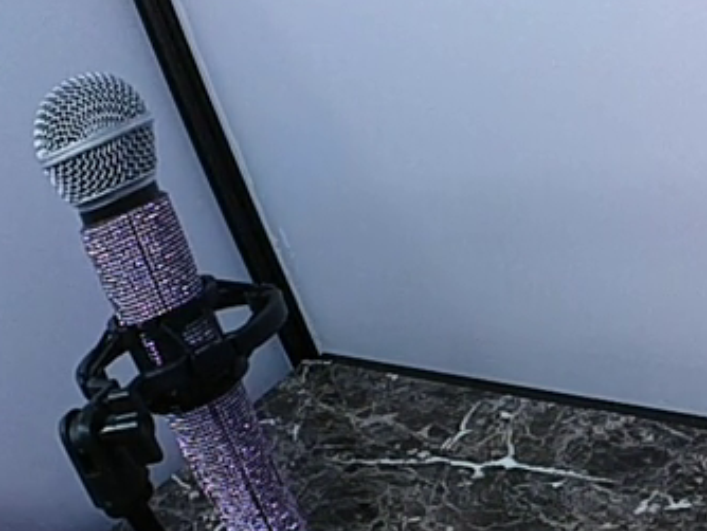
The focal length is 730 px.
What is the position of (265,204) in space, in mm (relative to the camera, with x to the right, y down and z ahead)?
(-104, -73, 859)

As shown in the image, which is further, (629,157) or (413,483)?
(413,483)

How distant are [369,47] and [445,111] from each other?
0.303 ft

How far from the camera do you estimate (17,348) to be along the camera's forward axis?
0.699 meters

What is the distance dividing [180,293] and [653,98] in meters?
0.360

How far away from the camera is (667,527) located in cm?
46.3

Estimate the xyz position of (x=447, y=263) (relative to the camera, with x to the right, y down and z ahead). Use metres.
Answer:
(0.091, -0.002, 0.702)

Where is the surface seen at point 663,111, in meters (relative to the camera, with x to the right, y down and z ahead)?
(0.217, -0.114, 0.478)

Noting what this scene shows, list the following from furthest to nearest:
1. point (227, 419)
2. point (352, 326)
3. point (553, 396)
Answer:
point (352, 326) → point (553, 396) → point (227, 419)

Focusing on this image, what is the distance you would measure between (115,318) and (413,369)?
526 millimetres

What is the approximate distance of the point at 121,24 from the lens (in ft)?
2.529

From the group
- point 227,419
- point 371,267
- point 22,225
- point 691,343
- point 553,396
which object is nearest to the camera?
point 227,419

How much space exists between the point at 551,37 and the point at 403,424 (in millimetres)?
392

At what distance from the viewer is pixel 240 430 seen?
1.023ft

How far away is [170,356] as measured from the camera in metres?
0.289

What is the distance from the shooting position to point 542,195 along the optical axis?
0.587 metres

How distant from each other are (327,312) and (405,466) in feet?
0.958

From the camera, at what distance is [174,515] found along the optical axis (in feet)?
2.277

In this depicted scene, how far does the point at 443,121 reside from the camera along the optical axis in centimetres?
62.1

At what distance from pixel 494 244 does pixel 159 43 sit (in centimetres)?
44.5

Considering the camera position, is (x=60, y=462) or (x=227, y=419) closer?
(x=227, y=419)

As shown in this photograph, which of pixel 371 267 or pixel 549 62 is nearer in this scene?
pixel 549 62

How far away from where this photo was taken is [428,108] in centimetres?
62.4
